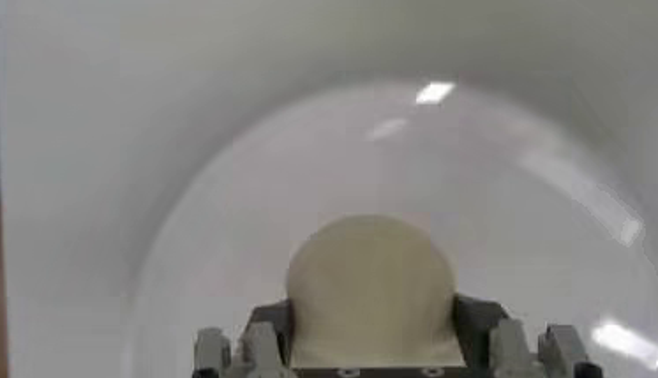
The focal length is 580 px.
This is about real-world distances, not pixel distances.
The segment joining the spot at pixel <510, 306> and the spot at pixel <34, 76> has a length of 312 millimeters.
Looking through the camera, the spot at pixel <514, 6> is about 350 millimeters away.
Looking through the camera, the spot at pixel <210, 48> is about 345 millimeters away.
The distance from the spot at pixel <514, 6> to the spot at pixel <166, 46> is 211 millimeters.
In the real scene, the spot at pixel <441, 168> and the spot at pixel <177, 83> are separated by 163 millimeters, point to point.
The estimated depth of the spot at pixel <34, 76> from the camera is 342 millimeters.
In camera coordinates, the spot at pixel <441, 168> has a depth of 340 millimeters.
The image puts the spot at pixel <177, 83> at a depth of 345 millimeters.
